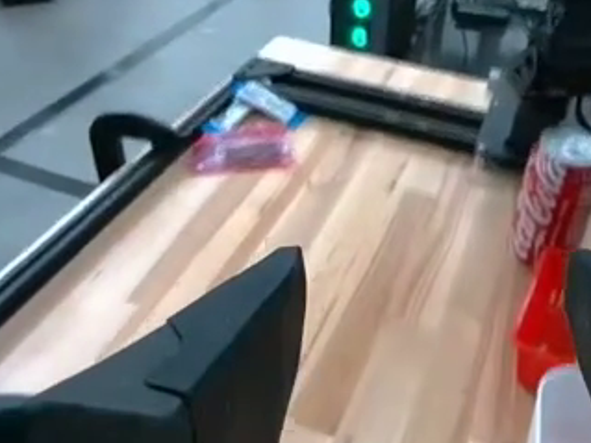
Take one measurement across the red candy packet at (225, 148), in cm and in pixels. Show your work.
Physical span ≈ 10.9 cm
Edges: (190, 151), (290, 144)
Span in the image = sqrt((290 - 190)^2 + (151 - 144)^2) = 100 px
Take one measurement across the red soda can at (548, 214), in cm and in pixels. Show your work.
Physical span ≈ 13.0 cm
Edges: (530, 263), (582, 128)
Span in the image = sqrt((582 - 530)^2 + (263 - 128)^2) = 145 px
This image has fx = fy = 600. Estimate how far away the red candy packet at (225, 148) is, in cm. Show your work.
Distance = focal length * physical span / span in the image = 600 * 10.9 / 100 = 65.4 cm
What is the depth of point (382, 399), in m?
0.44
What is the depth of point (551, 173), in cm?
49.4
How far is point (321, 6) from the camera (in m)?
3.32
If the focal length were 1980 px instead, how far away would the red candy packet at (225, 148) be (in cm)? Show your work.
Distance = focal length * physical span / span in the image = 1980 * 10.9 / 100 = 215.8 cm
